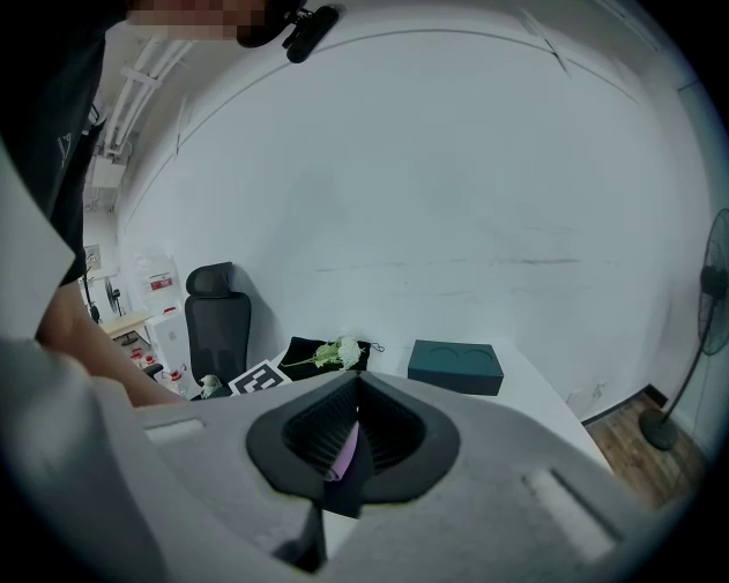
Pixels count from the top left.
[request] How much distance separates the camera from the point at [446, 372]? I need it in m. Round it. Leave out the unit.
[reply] 0.39
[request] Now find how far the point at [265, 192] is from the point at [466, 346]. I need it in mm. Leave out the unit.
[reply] 927
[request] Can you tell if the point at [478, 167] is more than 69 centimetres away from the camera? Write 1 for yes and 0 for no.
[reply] 0
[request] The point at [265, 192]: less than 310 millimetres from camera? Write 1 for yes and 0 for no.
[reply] 0
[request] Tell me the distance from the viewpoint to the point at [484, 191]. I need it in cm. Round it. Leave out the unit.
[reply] 44
